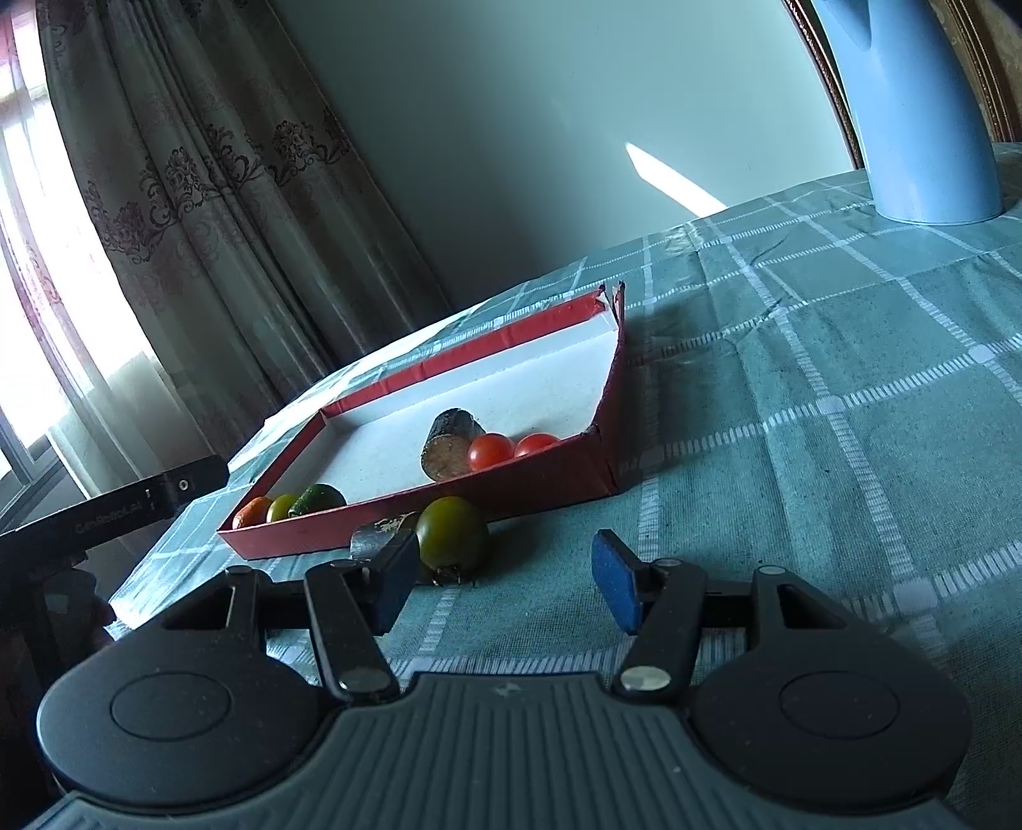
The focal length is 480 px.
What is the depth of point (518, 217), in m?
1.189
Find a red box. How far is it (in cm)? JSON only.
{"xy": [544, 373], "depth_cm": 35.5}
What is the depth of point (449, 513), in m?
0.207
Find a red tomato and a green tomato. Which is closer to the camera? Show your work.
Red tomato: at (491, 447), depth ≈ 25.5 cm
Green tomato: at (452, 531), depth ≈ 20.3 cm
Comparison: 20.3 < 25.5
Closer: green tomato
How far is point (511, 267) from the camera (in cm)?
129.5
